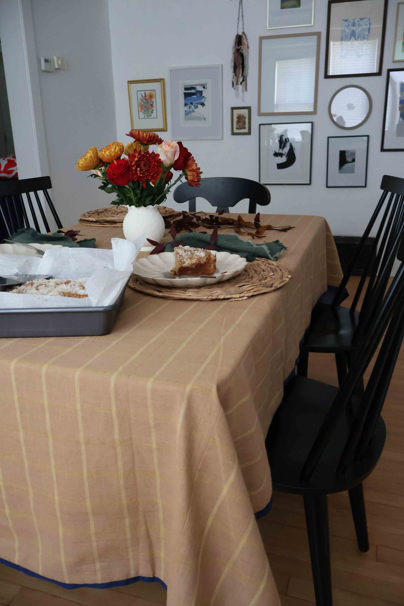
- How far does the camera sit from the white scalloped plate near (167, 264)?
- I'd say 64.1 inches.
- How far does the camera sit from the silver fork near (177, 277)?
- I'd say 59.7 inches.
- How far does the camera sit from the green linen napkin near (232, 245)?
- I'd say 68.4 inches.
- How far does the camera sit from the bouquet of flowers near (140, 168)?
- I'd say 66.8 inches.
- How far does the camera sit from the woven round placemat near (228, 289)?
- I'd say 57.8 inches.
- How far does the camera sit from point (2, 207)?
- I'd say 88.7 inches.
